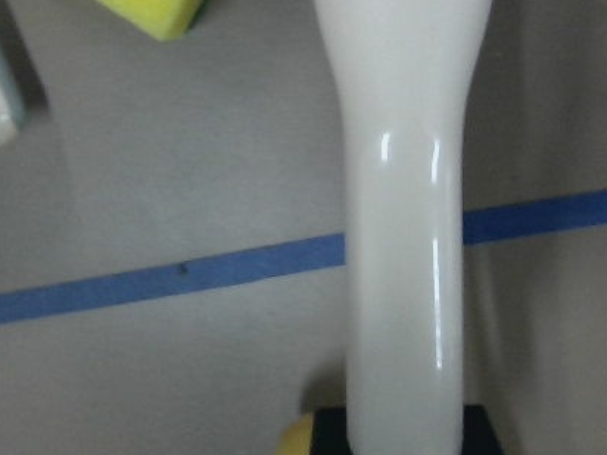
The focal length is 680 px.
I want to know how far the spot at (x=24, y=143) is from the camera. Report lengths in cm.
Relative to the camera, the spot at (x=24, y=143) sits at a depth of 20.1 cm.

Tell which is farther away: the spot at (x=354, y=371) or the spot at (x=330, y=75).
Of the spot at (x=354, y=371) and the spot at (x=330, y=75), the one farther from the camera is the spot at (x=330, y=75).

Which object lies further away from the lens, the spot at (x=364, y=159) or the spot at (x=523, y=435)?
Between the spot at (x=364, y=159) and the spot at (x=523, y=435), the greater distance from the camera belongs to the spot at (x=523, y=435).

